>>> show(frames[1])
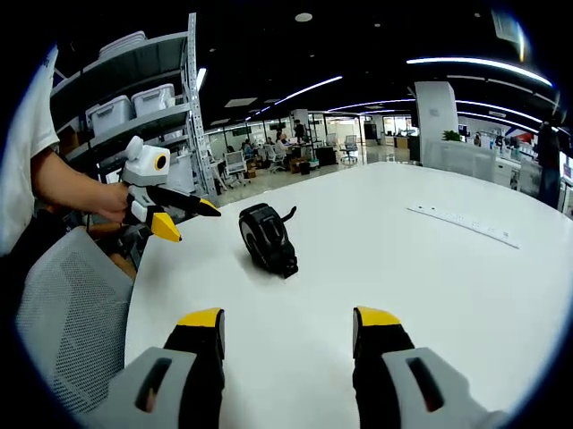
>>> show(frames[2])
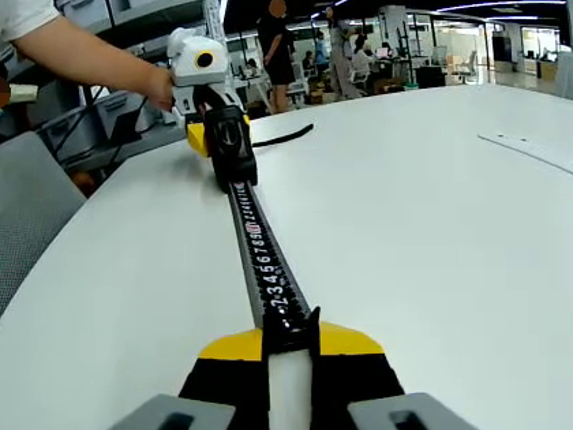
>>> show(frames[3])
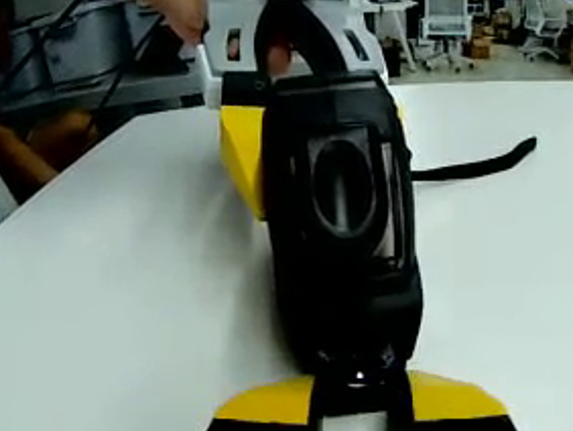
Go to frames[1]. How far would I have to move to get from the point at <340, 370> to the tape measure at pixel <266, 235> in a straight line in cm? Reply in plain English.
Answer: The distance is about 17.6 cm.
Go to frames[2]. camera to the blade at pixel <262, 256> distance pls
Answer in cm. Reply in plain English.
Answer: The blade at pixel <262, 256> sits about 17.2 cm away.
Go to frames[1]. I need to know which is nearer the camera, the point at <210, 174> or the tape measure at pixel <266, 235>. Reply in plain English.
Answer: The tape measure at pixel <266, 235> is nearer.
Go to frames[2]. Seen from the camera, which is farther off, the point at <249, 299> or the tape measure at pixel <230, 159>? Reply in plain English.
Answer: That's the tape measure at pixel <230, 159>.
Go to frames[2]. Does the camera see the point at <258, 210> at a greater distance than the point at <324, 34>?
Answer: Nope
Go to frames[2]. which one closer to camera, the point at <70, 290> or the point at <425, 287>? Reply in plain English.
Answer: Pretty sure it's the point at <425, 287>.
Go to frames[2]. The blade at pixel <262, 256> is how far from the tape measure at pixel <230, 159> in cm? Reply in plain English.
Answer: 14.2 cm
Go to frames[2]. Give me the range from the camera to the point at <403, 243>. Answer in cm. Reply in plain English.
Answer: Close to 17.4 cm.
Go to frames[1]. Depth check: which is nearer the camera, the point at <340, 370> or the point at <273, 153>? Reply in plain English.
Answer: the point at <340, 370>
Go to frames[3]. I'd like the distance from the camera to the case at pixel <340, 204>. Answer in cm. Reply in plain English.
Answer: The depth is 11.7 cm.
